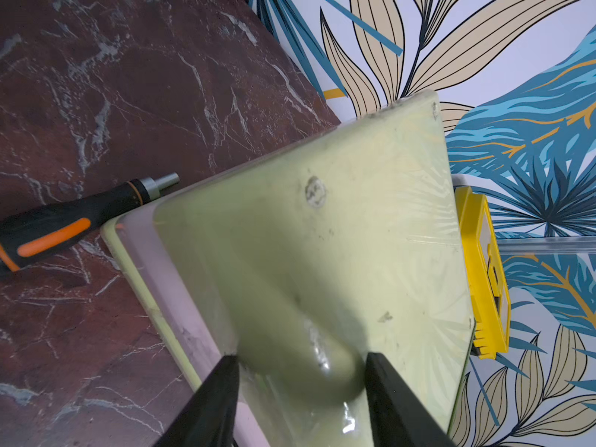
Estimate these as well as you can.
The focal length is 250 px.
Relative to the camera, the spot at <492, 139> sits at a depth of 0.46 metres.
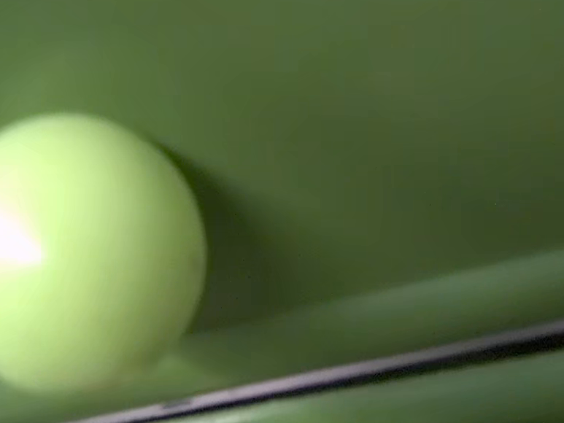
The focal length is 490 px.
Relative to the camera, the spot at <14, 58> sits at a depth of 0.04 metres.
